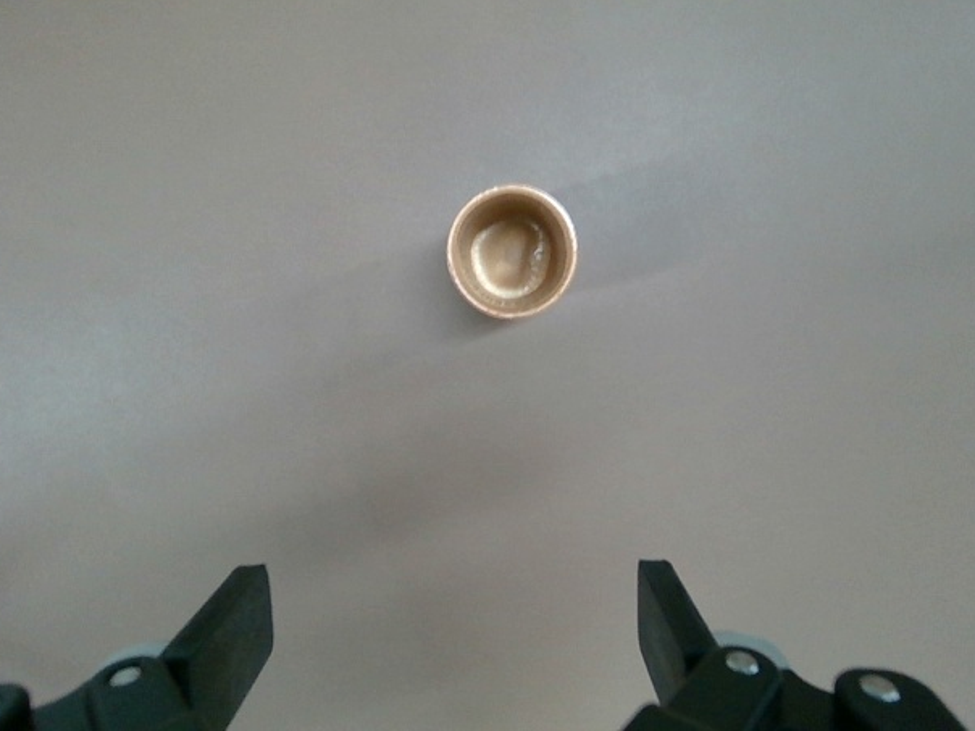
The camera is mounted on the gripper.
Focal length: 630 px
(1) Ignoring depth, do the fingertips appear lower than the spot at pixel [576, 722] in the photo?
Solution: No.
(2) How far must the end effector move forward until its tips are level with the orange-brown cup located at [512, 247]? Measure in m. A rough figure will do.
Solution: It's 0.35 metres.
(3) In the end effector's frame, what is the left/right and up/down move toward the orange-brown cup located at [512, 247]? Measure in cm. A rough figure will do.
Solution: It's 3 centimetres right and 10 centimetres up in the gripper's frame.
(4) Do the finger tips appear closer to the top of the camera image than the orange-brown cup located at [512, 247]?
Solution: No.
